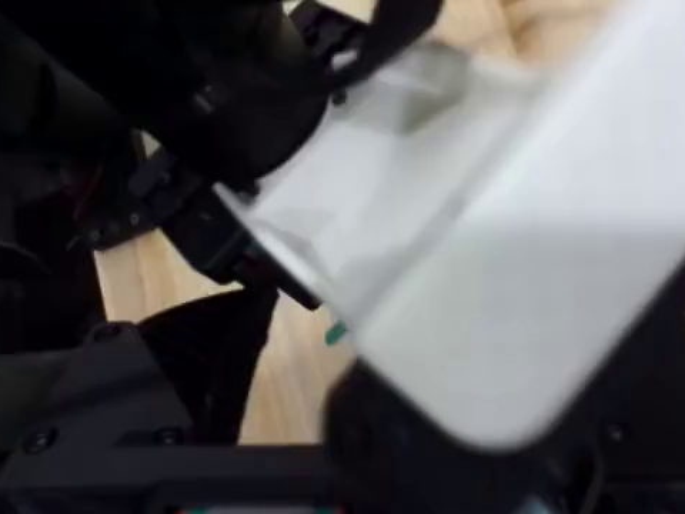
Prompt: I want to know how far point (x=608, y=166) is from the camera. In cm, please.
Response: 7

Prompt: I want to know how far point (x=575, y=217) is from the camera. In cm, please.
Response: 7

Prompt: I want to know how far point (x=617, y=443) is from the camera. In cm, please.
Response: 8

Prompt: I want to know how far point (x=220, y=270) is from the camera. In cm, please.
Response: 19

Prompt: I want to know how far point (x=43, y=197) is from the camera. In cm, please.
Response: 169

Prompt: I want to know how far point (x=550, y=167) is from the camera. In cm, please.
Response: 7

